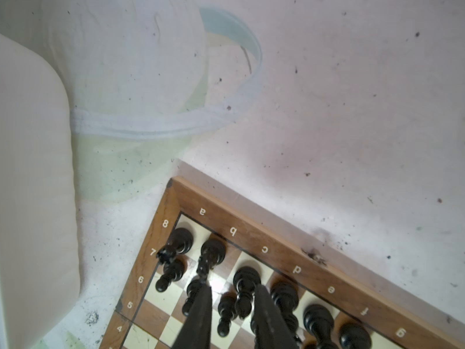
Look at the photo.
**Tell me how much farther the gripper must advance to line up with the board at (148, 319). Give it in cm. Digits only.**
3.7

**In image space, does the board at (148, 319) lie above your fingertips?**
nope

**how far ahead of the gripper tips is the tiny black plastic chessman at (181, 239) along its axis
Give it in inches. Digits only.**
1.8

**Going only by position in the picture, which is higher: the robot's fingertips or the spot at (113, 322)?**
the robot's fingertips

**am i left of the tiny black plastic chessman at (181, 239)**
nope

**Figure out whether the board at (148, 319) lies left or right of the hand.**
left

